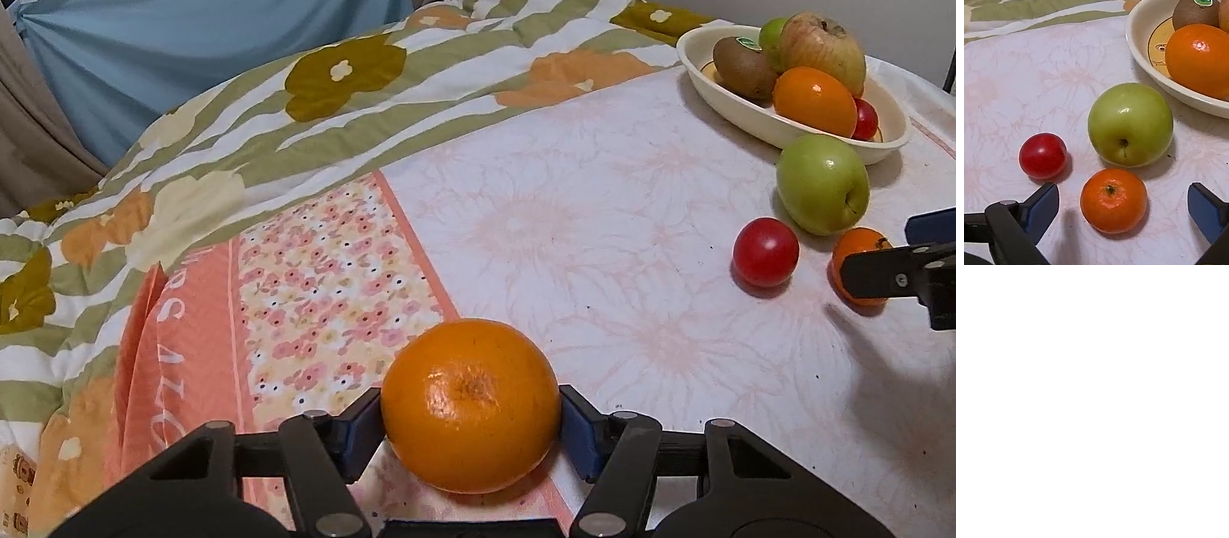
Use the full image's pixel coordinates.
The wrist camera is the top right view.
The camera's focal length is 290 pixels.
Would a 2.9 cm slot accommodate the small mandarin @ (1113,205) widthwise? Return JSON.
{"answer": false}
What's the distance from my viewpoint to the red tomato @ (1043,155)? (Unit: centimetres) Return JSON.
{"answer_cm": 18.5}
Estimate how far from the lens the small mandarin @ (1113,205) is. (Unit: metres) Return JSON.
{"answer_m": 0.154}
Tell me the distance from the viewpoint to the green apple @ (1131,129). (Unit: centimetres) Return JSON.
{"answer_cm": 17.0}
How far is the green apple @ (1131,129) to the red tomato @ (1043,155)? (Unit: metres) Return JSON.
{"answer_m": 0.061}
